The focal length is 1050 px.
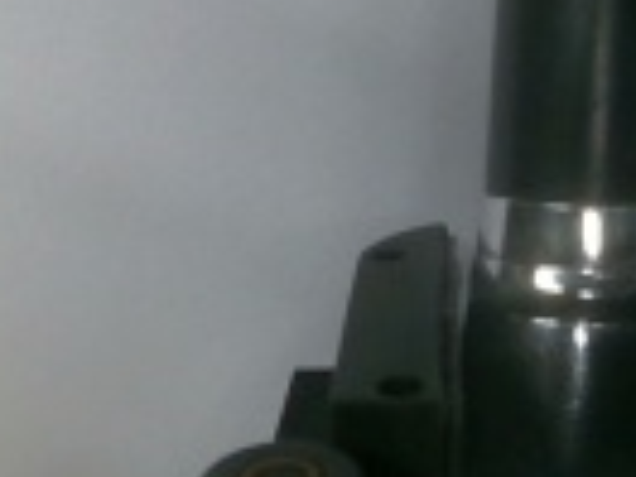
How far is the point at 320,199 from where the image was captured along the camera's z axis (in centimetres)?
11.4

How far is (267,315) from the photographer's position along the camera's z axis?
0.385 ft

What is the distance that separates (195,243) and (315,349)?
0.69 inches

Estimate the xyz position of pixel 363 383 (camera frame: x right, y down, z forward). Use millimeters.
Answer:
(3, 10, 71)

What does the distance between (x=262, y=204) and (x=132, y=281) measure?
1.7 cm

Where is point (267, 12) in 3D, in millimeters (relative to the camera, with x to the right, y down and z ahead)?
(-5, -24, 113)

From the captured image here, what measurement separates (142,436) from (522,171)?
0.064 meters

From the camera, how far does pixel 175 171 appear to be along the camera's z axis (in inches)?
4.60

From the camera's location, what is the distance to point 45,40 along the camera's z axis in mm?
118

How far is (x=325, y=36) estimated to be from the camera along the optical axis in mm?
112

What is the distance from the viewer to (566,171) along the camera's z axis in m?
0.073

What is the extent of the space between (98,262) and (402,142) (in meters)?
0.036

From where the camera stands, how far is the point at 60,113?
118 millimetres

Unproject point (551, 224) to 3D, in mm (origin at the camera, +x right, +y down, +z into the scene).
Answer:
(17, -1, 74)

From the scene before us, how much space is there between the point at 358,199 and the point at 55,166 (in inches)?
1.32

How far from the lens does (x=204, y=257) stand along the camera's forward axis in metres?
0.118

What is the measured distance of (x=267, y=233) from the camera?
116 mm
